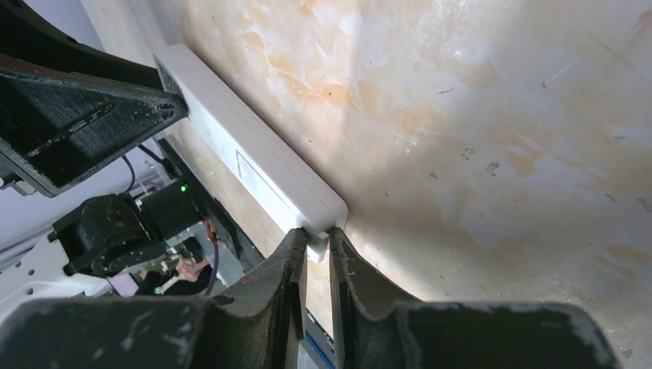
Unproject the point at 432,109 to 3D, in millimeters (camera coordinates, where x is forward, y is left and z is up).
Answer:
(86, -27, 20)

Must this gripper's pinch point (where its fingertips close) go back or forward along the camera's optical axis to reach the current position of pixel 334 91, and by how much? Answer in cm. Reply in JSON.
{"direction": "back", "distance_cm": 3.5}

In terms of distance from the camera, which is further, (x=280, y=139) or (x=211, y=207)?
(x=211, y=207)

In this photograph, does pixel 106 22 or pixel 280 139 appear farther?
pixel 106 22

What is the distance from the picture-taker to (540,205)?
0.248ft

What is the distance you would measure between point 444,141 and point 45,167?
197 millimetres

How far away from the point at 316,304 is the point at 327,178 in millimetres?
167

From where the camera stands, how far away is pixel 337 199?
0.465 ft

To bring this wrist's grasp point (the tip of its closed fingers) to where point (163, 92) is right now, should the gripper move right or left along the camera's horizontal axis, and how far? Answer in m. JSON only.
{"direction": "left", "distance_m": 0.084}

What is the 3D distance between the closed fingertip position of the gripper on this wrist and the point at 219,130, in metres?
0.071

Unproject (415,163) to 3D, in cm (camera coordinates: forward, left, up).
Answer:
(10.1, -2.7, 0.7)

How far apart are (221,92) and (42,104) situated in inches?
3.35

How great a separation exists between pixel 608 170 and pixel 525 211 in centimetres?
2.1

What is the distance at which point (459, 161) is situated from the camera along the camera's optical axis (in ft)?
0.286

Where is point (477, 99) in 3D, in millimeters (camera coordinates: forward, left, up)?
(74, -34, 20)

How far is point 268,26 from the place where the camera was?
125 mm

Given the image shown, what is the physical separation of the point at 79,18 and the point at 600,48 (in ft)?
2.105

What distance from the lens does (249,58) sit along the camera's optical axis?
149mm

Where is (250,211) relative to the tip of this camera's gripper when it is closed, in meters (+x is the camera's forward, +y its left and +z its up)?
(0.146, 0.063, -0.001)

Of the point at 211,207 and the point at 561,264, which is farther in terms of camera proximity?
the point at 211,207

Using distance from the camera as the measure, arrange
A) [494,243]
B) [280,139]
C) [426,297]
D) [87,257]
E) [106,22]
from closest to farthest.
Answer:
[494,243], [426,297], [280,139], [87,257], [106,22]

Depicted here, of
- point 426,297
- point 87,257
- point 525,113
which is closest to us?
point 525,113

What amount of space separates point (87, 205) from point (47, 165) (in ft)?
0.761

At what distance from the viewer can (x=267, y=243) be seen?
307 mm

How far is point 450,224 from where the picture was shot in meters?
0.103

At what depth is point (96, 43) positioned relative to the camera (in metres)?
0.524

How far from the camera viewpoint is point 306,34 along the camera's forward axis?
11.0 centimetres
